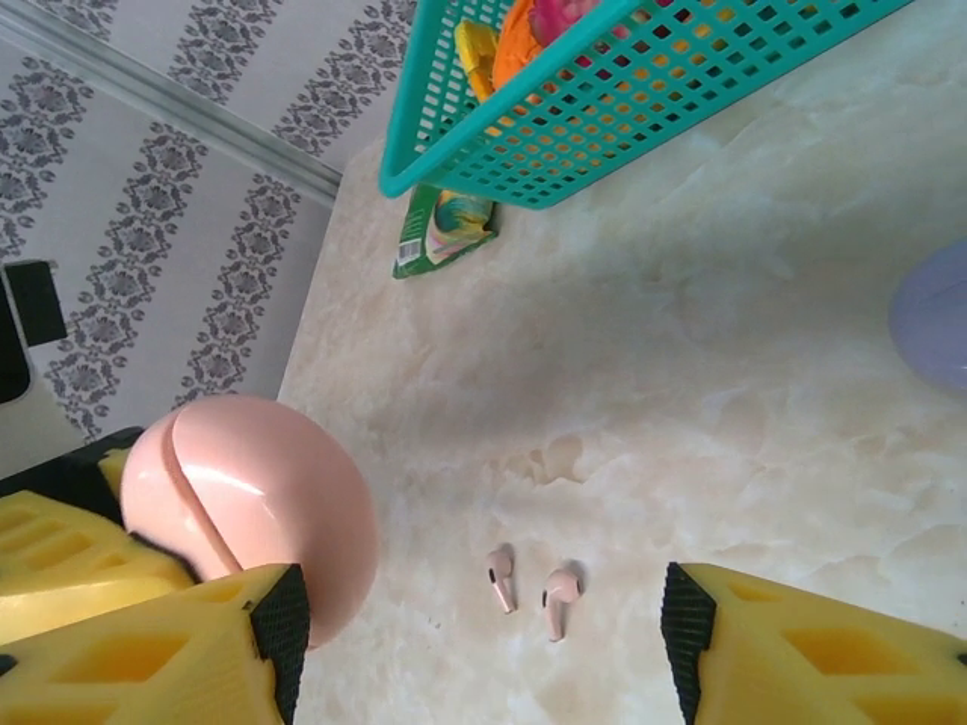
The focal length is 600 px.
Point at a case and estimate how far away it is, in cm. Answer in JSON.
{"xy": [250, 506], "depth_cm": 9.5}
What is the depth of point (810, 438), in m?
0.22
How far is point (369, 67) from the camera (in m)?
0.66
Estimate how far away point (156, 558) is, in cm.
10.1
